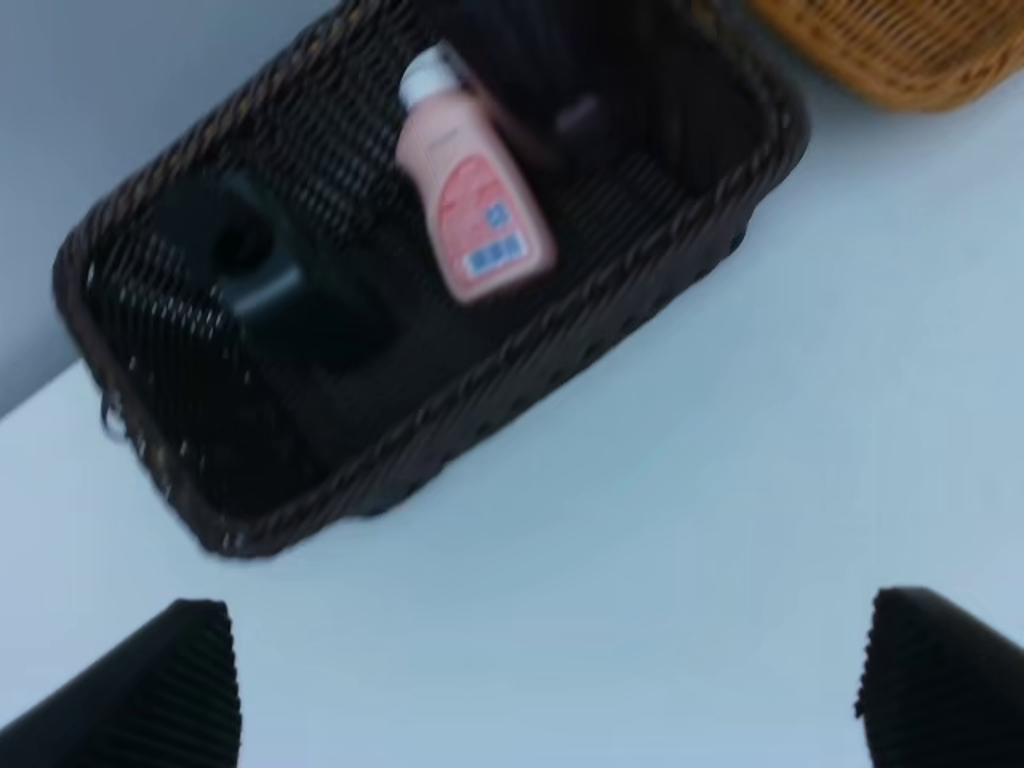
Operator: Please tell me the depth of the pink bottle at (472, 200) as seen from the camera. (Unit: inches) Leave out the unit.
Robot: 17.2
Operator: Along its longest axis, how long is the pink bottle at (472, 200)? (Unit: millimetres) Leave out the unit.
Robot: 110
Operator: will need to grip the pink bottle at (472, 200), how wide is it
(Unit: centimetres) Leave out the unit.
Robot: 4.7
